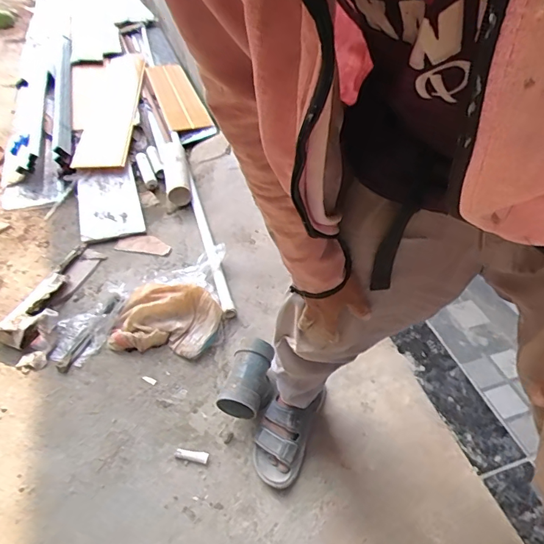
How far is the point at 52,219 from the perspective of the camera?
5.412 ft

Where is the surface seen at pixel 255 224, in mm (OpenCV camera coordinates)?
(-57, -168, 1583)

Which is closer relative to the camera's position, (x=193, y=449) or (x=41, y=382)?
(x=193, y=449)

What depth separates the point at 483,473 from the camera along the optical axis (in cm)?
90.5

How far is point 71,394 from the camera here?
1106mm

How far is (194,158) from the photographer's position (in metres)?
2.002

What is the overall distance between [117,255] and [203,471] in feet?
2.718

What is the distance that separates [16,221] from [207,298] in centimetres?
84.7

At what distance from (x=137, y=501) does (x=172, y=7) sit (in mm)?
930

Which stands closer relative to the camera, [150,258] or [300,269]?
[300,269]

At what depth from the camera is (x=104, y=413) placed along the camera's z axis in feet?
3.530

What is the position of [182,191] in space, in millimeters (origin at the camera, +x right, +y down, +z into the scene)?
(-344, -309, 1718)

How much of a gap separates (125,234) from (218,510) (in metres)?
0.998

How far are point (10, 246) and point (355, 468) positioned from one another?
4.286 ft

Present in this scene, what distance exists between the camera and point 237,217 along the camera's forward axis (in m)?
1.609

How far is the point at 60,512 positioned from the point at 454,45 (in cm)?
105.5

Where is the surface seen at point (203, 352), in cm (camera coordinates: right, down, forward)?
(-18.7, 21.8, 121.5)

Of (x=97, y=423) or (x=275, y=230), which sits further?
(x=97, y=423)

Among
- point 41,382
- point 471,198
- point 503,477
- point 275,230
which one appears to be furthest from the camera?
point 41,382

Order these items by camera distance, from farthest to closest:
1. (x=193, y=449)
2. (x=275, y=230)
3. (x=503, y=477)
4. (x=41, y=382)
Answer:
(x=41, y=382) → (x=193, y=449) → (x=503, y=477) → (x=275, y=230)

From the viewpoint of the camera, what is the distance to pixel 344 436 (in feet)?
3.300

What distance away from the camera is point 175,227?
5.316 feet

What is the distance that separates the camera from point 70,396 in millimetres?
1100
